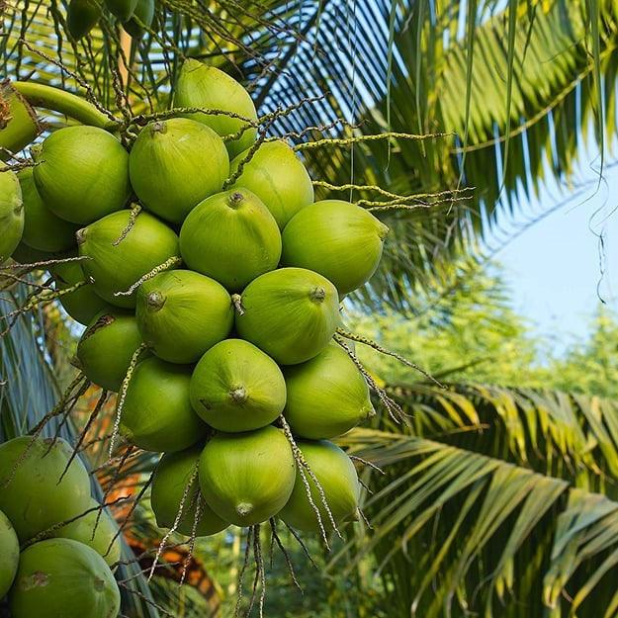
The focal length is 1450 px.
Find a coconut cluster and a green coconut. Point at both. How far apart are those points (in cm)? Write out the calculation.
Coconut cluster: pixel (212, 306), depth ≈ 235.1 cm
Green coconut: pixel (177, 166), depth ≈ 245.4 cm
Difference across the image ≈ 24.4 cm
Depth difference = 245.4 - 235.1 = 10.3 cm
Straight-line distance = √(difference across the image² + depth difference²) = √(24.4² + 10.3²) = 26.5 cm
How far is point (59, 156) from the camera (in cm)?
248.1
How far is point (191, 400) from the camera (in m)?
2.332
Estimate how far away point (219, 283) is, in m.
2.410
